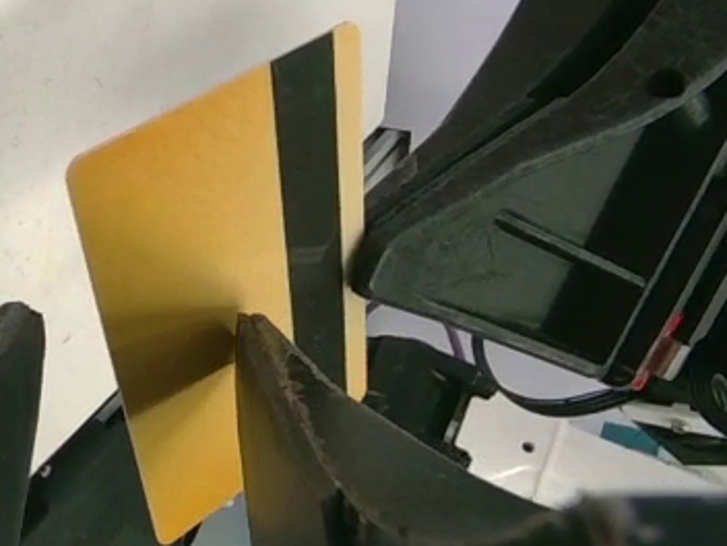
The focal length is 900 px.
[request] Work out how much farther the spot at (34, 201) lies from the camera than the spot at (176, 385) does.
[reply] 7.8 in
[request] Work out how much farther the spot at (463, 439) lies from the camera than the spot at (108, 92) does.
[reply] 6.1 in
[request] Work out how much farther the spot at (573, 468) lies from the camera than the spot at (197, 497) does.
[reply] 14.1 in
